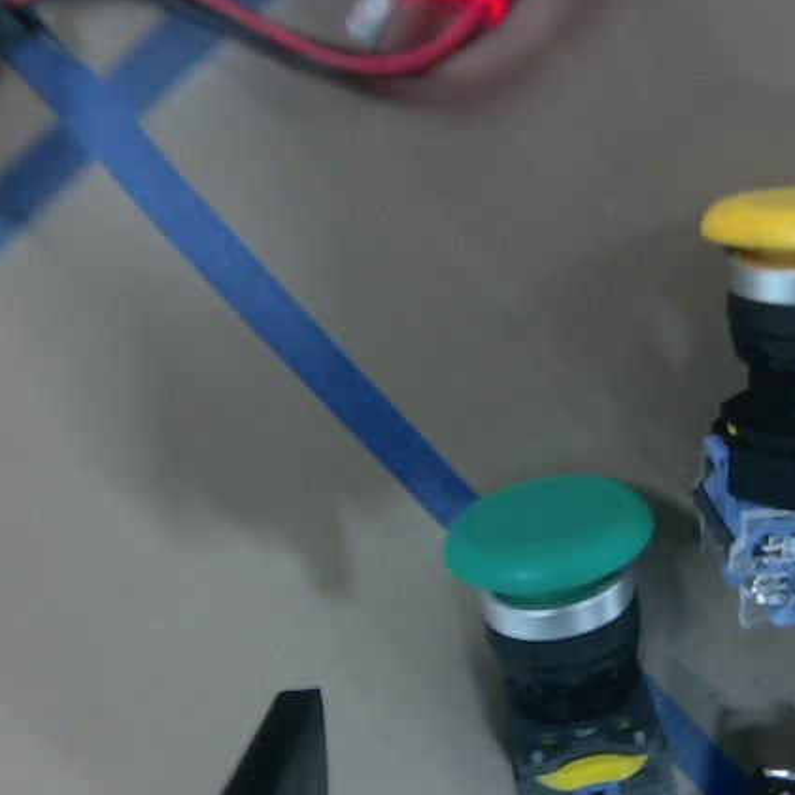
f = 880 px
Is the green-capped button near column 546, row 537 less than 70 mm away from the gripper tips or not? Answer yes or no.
Yes.
